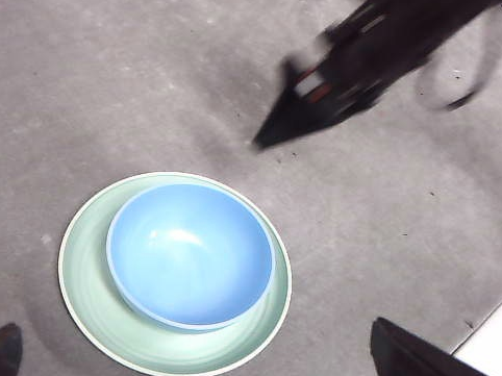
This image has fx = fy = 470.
How far ahead of the fingertips is the bowl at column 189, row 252, measured along the gripper's pointing direction?
[A] 56.8cm [B] 29.1cm
=> B
How far do I shift left or right to line up with the bowl?
=> 1.0cm left
